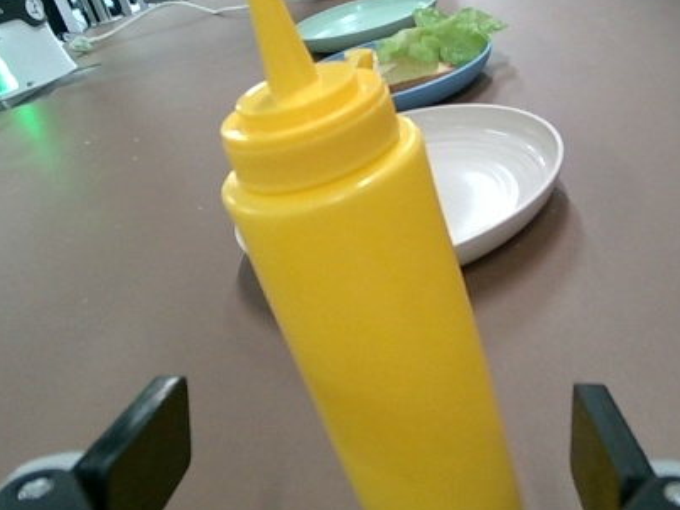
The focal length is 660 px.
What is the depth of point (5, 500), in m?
0.102
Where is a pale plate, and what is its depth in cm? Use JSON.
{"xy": [393, 4], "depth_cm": 89.6}
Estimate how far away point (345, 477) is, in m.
0.236
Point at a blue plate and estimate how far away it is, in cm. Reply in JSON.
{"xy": [446, 86], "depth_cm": 54.2}
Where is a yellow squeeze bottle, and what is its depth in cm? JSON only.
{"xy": [329, 193], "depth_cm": 13.3}
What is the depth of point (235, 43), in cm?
100.6
